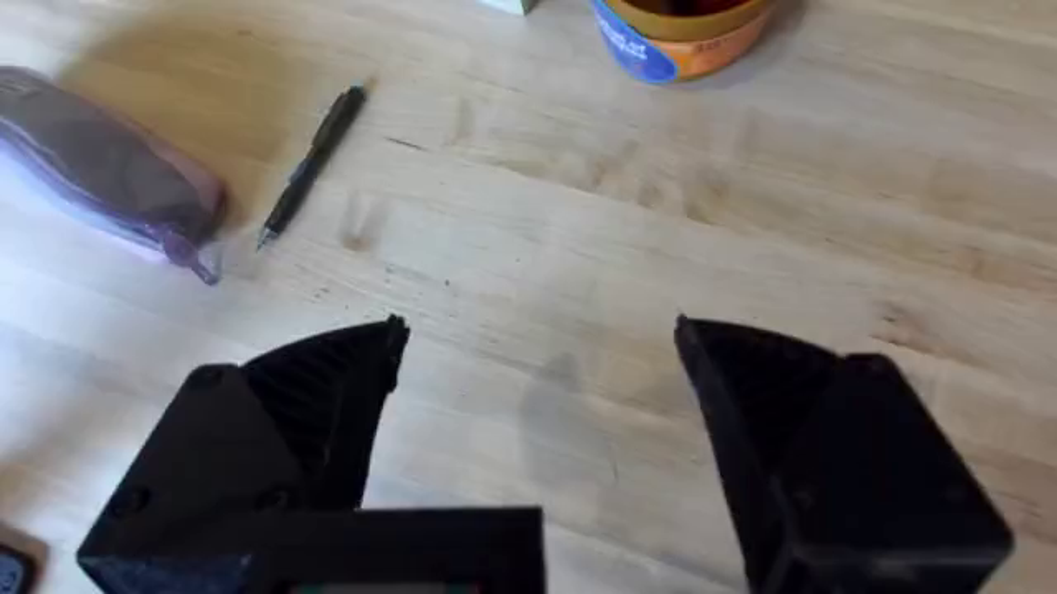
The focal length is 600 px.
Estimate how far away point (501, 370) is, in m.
0.421
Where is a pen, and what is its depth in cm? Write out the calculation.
Position in the image: (311, 164)
Edges: (262, 246), (360, 84)
Size in pixels = √((360 − 262)² + (246 − 84)²) = 189 px
Actual size ≈ 14.6 cm
Depth = focal length × actual size / size in pixels = 600 × 14.6 / 189 = 46.3 cm
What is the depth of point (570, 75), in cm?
45.5
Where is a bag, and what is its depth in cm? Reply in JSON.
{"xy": [108, 165], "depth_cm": 40.2}
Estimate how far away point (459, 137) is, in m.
0.457
